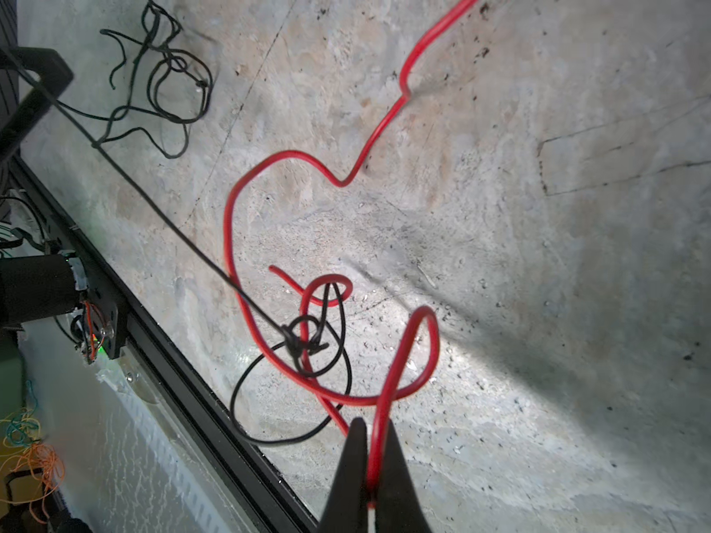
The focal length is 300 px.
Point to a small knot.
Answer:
(298, 341)

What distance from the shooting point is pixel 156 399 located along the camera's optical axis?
297 millimetres

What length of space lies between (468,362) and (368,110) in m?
0.118

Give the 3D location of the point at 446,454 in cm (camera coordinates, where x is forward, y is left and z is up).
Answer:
(14.1, -4.3, -8.3)

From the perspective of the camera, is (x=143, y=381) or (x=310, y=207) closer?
(x=310, y=207)

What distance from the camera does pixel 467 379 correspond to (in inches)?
5.16

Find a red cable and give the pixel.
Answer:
[229, 222]

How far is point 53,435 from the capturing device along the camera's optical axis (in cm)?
54.1

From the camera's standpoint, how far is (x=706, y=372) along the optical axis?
88 mm

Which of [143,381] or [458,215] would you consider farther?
[143,381]

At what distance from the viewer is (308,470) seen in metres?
0.197

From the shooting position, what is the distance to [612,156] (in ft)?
0.309

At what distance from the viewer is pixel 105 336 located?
12.77 inches

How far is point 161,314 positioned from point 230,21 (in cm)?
22.9

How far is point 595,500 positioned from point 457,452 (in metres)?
0.052

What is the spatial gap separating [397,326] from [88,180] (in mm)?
378

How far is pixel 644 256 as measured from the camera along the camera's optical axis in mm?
93

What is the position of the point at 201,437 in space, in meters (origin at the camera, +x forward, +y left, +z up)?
(0.267, 0.132, -0.138)

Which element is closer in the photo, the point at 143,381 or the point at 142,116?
the point at 142,116
